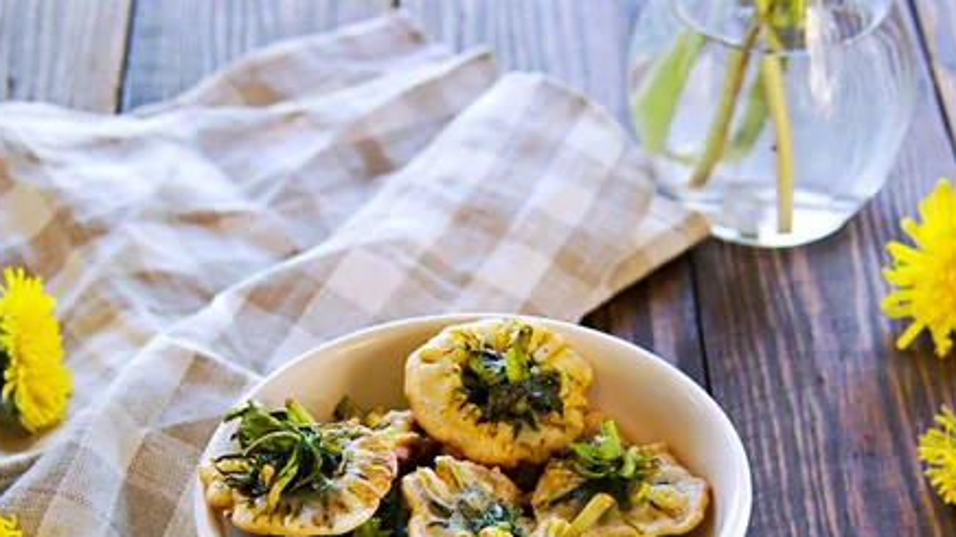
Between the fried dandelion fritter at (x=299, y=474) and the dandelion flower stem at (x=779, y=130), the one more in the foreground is the fried dandelion fritter.
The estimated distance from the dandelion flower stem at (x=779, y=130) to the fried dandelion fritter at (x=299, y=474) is 22.8 cm.
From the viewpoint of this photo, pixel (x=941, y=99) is 81.8 cm away.
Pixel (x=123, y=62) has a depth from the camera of 85.3 cm.
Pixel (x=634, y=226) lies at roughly 74.4 cm from the camera.
